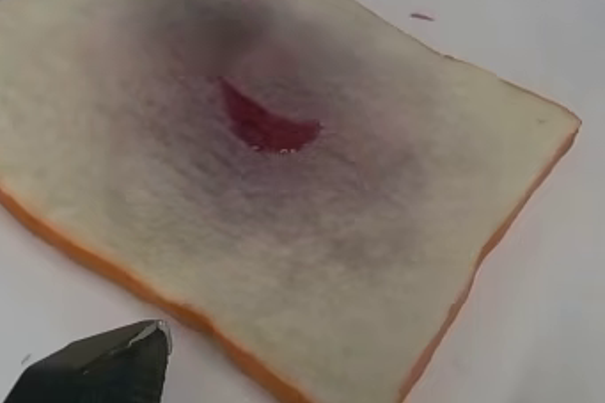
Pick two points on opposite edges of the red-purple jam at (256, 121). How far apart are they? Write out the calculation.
True size ≈ 2.2 cm
Edges: (224, 107), (308, 145)
Size in the image = √((308 - 224)² + (145 - 107)²) = 92 px
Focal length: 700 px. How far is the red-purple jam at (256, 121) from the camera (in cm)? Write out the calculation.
Depth = focal length · true size / size in the image = 700 · 2.2 / 92 = 16.7 cm
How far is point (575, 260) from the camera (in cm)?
16.8
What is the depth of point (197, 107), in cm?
16.3
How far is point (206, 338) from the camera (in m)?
0.138
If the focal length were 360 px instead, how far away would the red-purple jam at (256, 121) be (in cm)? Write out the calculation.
Depth = focal length · true size / size in the image = 360 · 2.2 / 92 = 8.6 cm
